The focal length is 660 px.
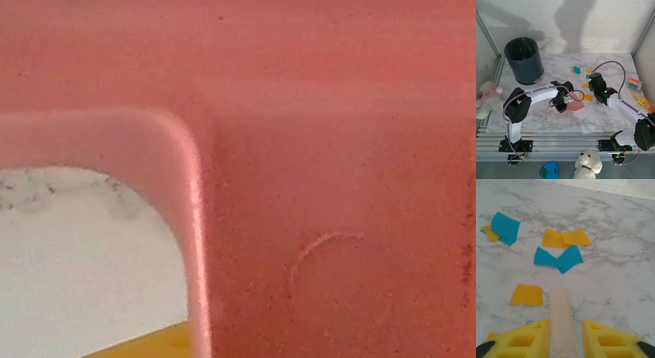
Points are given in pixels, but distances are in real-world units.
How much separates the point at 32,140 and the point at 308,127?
21 millimetres

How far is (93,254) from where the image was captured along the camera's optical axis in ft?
0.39

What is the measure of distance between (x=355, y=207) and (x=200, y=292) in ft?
0.05

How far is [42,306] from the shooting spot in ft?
0.41

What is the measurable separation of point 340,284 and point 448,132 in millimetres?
15

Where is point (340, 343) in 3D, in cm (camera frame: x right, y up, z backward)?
(0.9, -1.3, -5.4)

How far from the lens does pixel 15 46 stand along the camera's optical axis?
0.233 ft

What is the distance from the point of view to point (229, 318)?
5.5 cm

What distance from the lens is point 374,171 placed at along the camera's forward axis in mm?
51

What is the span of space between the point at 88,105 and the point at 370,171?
23mm

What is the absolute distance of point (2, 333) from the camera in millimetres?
129

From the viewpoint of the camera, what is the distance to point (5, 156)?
54mm

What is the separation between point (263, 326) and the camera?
5.5cm

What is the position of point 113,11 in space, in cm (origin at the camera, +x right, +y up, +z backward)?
(-1.5, 2.0, -8.2)

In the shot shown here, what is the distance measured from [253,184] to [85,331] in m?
0.09

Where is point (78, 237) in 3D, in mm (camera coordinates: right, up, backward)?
(-26, -9, -116)

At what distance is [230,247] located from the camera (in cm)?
5.3
